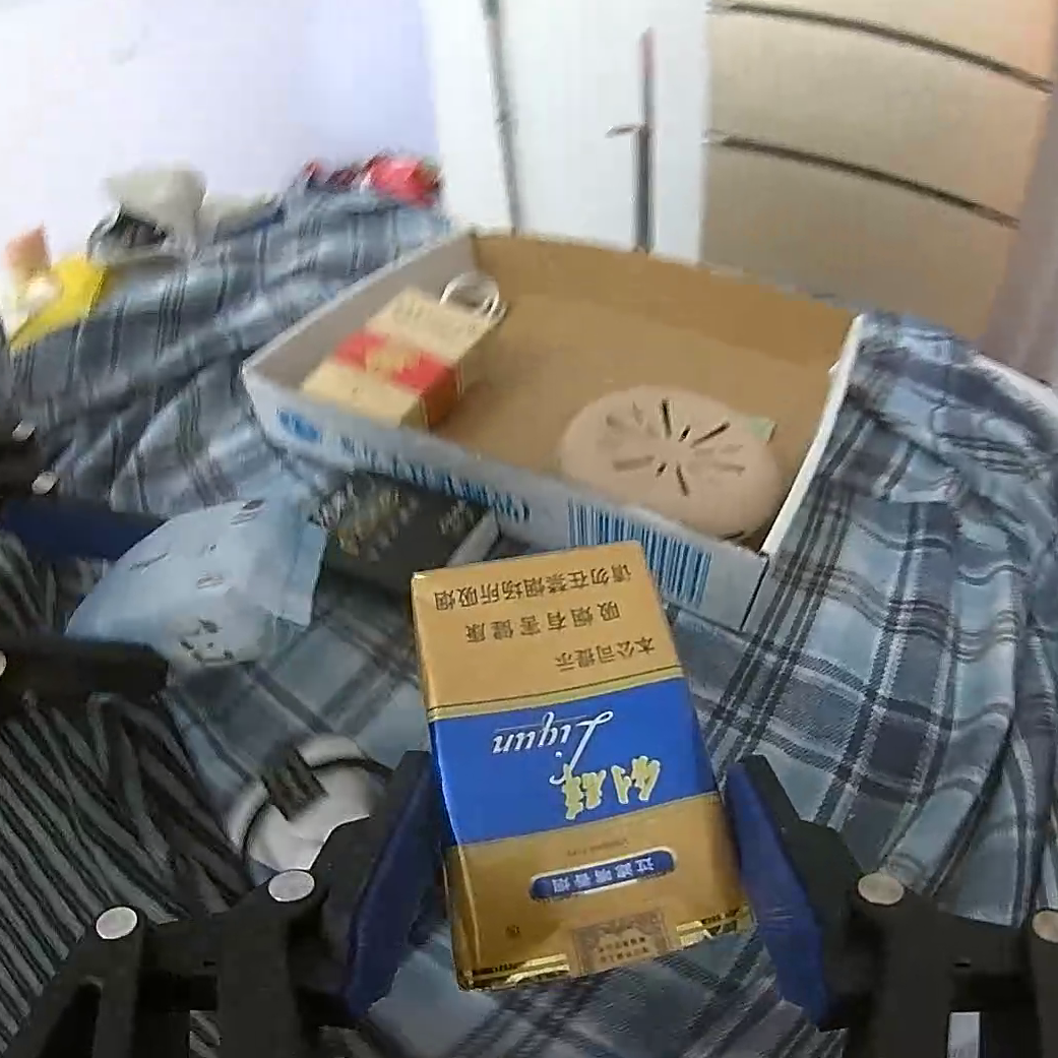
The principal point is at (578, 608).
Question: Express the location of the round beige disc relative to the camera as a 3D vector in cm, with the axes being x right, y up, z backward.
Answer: (3.3, 5.6, -22.2)

